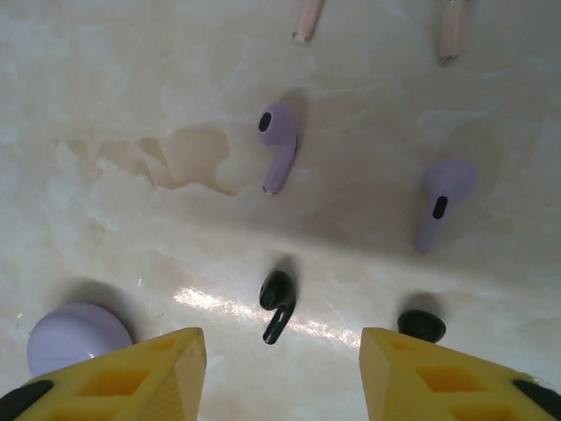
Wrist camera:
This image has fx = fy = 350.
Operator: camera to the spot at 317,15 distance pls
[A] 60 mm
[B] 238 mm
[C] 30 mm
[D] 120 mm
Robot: D
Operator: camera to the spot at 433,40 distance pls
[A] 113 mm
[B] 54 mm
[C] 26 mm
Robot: A
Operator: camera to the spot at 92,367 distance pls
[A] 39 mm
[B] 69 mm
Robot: B
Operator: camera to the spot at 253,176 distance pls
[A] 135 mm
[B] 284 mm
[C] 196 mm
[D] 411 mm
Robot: A
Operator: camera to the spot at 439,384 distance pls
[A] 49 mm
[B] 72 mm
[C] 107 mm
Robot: B
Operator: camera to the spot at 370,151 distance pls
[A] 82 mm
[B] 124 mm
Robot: B
